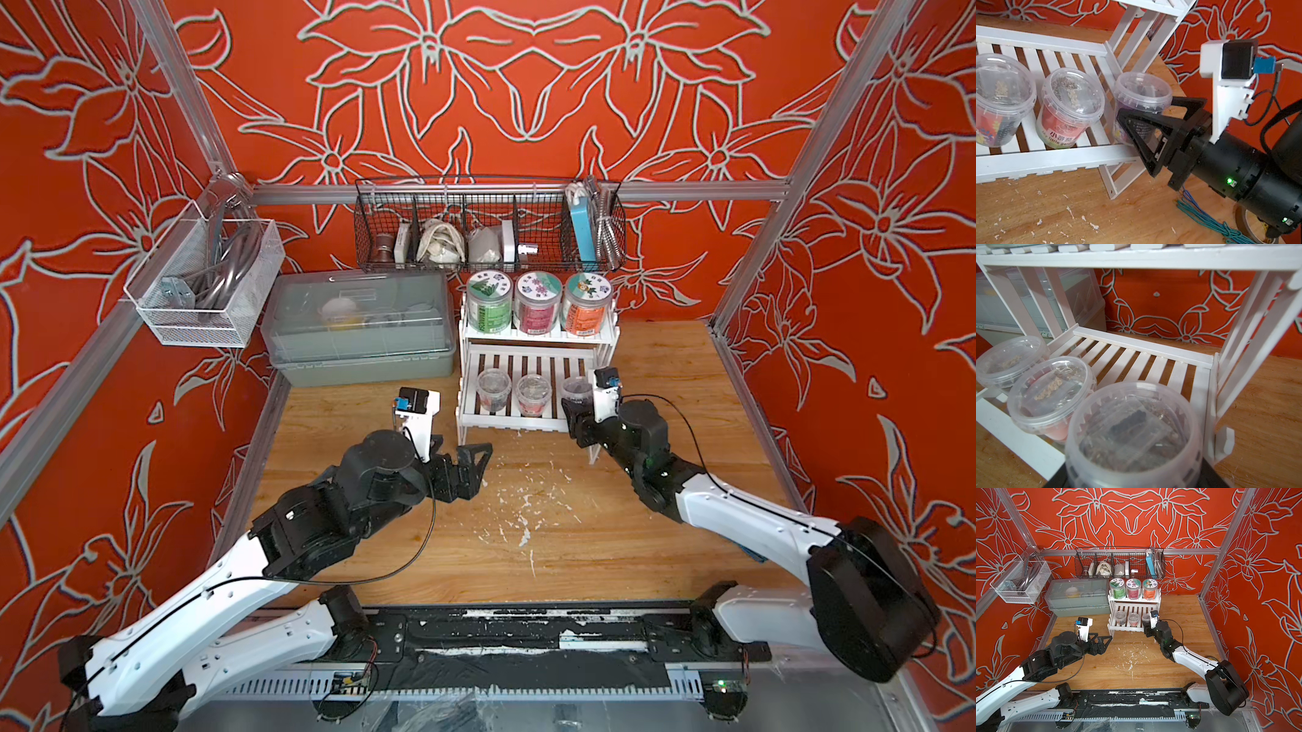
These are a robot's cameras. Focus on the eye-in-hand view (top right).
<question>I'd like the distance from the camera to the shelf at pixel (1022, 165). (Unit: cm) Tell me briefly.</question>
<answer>I'd estimate 28 centimeters.</answer>
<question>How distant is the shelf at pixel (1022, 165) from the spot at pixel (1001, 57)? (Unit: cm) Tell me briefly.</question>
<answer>approx 10 centimeters</answer>
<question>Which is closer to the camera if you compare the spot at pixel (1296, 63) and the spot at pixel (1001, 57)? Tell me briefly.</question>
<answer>I'd say the spot at pixel (1001, 57).</answer>
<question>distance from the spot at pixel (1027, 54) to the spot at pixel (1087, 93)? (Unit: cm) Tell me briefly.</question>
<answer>Straight line: 14 centimeters.</answer>
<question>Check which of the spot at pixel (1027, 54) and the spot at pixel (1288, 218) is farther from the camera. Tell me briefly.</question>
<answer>The more distant is the spot at pixel (1027, 54).</answer>
